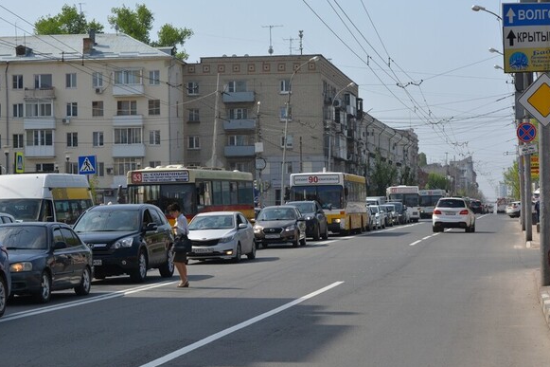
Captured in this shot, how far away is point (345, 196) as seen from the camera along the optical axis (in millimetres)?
51810

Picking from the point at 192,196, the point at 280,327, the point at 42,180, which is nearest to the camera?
the point at 280,327

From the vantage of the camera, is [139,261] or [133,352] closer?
[133,352]

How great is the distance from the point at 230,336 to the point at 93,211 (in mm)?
12532

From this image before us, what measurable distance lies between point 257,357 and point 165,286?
1086 centimetres

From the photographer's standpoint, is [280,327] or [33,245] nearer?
[280,327]

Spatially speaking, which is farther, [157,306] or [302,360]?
[157,306]

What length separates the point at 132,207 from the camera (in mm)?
24619

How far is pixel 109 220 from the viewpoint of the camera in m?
24.4

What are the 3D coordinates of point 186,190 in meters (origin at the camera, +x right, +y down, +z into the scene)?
(-3.24, 0.24, 39.00)

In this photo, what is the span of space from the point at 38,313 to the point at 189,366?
21.4 feet

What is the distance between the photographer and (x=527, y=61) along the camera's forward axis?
1826 cm

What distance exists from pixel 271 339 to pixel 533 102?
7.16m

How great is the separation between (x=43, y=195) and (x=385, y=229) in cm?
3530

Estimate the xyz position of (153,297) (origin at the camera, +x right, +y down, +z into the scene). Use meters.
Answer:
(-2.18, 2.04, 19.23)

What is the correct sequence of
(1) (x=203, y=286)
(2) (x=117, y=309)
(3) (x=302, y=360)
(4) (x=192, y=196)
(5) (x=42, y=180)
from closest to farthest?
(3) (x=302, y=360) < (2) (x=117, y=309) < (1) (x=203, y=286) < (5) (x=42, y=180) < (4) (x=192, y=196)

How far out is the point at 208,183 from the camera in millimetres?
41189

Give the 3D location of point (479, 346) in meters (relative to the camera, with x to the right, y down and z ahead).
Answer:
(2.35, 1.87, 12.30)

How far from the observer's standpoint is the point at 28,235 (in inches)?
761

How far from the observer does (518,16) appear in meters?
18.3

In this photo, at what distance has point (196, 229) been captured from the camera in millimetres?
31423

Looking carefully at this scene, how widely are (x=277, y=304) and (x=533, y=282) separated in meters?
7.26

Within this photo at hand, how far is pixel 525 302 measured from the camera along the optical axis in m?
17.7
